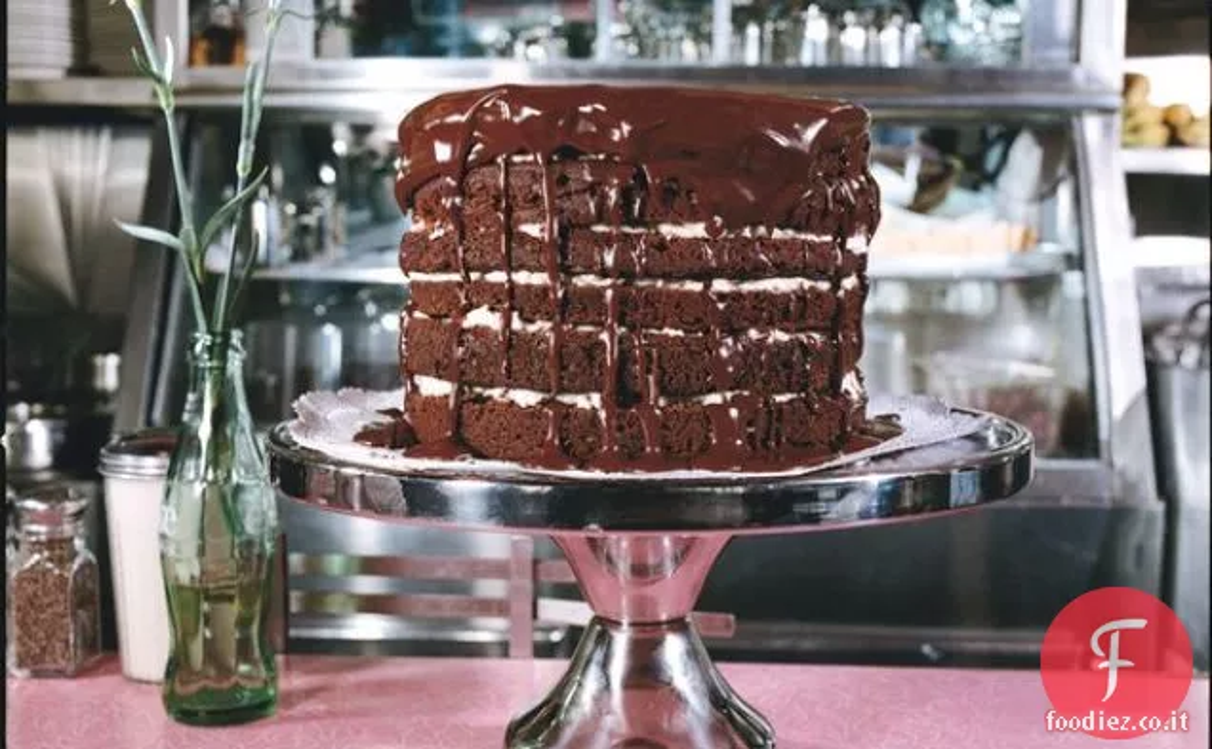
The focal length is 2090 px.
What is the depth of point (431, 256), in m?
1.03
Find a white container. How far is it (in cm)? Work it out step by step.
Location: (138, 547)
Opposite edges: (134, 435), (141, 681)
Size in the image = √((141 - 134)² + (681 - 435)²) = 246 px
True size ≈ 13.1 cm
Distance = focal length × true size / size in the image = 2090 × 13.1 / 246 = 111.3 cm
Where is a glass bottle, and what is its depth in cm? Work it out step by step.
Location: (218, 549)
Opposite edges: (214, 336), (222, 721)
Size in the image = √((222 - 214)² + (721 - 336)²) = 385 px
True size ≈ 19.5 cm
Distance = focal length × true size / size in the image = 2090 × 19.5 / 385 = 105.9 cm
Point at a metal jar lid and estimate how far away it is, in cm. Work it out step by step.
Location: (138, 454)
Opposite edges: (100, 465), (176, 443)
Size in the image = √((176 - 100)² + (465 - 443)²) = 79 px
True size ≈ 4.3 cm
Distance = focal length × true size / size in the image = 2090 × 4.3 / 79 = 113.8 cm
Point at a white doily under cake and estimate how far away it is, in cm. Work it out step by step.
Location: (368, 406)
Opposite edges: (294, 435), (974, 429)
Size in the image = √((974 - 294)² + (435 - 429)²) = 680 px
True size ≈ 34.8 cm
Distance = focal length × true size / size in the image = 2090 × 34.8 / 680 = 107.0 cm
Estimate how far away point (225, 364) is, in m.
1.05
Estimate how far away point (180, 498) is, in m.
1.05
